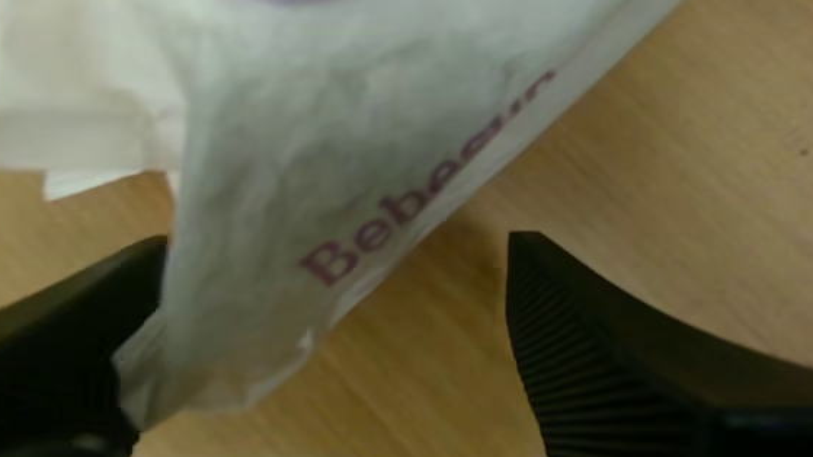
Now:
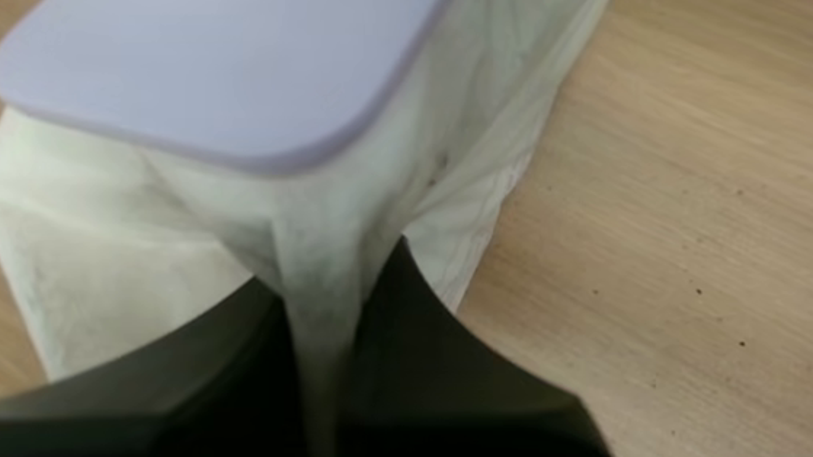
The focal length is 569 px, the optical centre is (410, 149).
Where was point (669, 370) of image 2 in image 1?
[779, 198]
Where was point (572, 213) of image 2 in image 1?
[724, 21]
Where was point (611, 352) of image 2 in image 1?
[721, 164]
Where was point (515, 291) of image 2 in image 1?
[637, 79]
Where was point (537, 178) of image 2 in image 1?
out of view
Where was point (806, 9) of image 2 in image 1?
out of view
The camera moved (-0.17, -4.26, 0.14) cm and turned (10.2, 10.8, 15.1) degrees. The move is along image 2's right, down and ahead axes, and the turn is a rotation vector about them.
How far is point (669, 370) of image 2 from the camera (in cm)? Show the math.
Match in image 1: (779, 198)
Lens distortion: small
Without the rotation = (779, 198) rotated by (-10.2, -10.8, -15.1) degrees = (660, 214)
Shift in y = 214 − 370 = -156 px
Pixels from centre = 214 − 149 = 65 px
Depth = (focal length × move down − pixels from centre × move ahead) / shift = (569 × (-4.26) − 65 × 0.14) / (-156) = (-2423.94 − 9.1) / (-156) = -2433.04 / (-156) = 15.6 cm
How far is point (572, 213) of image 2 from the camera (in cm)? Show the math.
Match in image 1: (724, 21)
Lens distortion: small
Without the rotation = (724, 21) rotated by (-10.2, -10.8, -15.1) degrees = (563, 73)
Shift in y = 73 − 213 = -140 px
Pixels from centre = 73 − 149 = -76 px
Depth = (focal length × move down − pixels from centre × move ahead) / shift = (569 × (-4.26) − (-76) × 0.14) / (-140) = (-2423.94 − (-10.64)) / (-140) = -2413.3 / (-140) = 17.2 cm
